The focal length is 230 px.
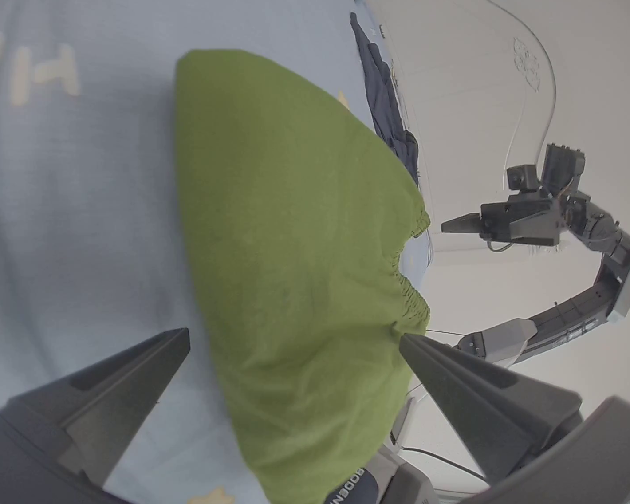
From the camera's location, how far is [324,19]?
0.842 feet

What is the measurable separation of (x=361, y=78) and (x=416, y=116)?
550 mm

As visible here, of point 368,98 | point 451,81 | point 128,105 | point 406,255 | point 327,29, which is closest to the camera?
point 128,105

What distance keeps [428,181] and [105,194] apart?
3.207 feet

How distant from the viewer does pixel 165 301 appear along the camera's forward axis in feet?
0.305

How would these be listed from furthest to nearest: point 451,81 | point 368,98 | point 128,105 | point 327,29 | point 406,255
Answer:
point 451,81 > point 406,255 > point 368,98 > point 327,29 > point 128,105

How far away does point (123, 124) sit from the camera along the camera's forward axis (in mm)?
70

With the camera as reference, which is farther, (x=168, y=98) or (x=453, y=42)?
(x=453, y=42)

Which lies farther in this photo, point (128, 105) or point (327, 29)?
point (327, 29)

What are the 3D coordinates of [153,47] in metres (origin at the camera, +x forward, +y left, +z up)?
(0.073, 0.085, 0.107)

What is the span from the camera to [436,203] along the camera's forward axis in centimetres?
84.9

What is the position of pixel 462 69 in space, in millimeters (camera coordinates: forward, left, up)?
(630, -592, 675)

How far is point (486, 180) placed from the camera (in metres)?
0.725

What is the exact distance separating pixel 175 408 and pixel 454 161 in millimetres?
1000

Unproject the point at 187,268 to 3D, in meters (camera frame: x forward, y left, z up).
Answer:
(0.103, 0.062, -0.009)

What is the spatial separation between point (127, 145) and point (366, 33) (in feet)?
2.620

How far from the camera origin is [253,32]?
135 millimetres

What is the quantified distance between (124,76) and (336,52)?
344mm

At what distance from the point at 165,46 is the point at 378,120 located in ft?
1.412

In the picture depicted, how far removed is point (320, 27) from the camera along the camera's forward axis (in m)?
0.243

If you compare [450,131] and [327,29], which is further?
[450,131]

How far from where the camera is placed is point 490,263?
794 mm

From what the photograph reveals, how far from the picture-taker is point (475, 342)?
399mm
